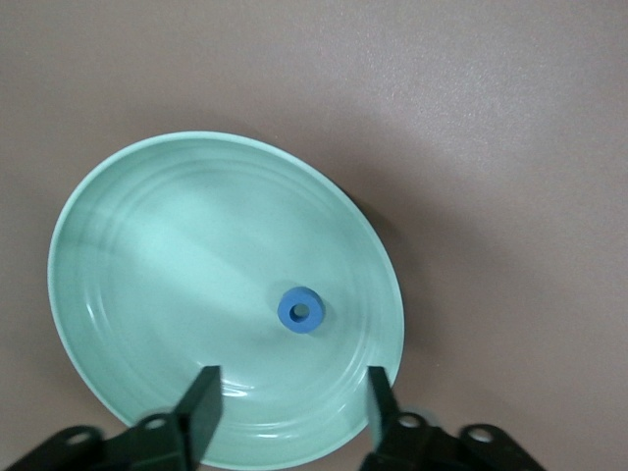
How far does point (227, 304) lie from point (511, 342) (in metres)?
0.164

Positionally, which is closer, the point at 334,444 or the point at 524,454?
the point at 524,454

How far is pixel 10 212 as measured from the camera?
238mm

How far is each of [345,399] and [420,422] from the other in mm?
115

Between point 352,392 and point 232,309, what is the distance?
0.280 ft

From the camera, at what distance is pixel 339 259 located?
0.205 m

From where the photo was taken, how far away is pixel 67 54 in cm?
20.3

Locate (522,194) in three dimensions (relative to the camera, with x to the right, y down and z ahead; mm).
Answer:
(102, -22, 187)

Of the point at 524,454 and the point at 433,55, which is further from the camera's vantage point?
the point at 433,55

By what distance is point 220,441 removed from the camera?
0.779 feet

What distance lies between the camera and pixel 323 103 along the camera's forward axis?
19.0 cm

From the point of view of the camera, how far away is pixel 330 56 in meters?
0.183

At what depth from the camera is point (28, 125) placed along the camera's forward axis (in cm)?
21.8

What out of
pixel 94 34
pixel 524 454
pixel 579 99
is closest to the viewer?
pixel 524 454

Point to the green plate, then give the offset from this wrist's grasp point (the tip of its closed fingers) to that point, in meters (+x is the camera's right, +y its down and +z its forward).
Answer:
[147, 256], offset (-0.090, -0.052, 0.061)

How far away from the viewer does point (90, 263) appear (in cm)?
22.3

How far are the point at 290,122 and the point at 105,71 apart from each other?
0.105 metres

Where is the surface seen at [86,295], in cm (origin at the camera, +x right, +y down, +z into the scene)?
(-13.9, 3.4, 22.8)
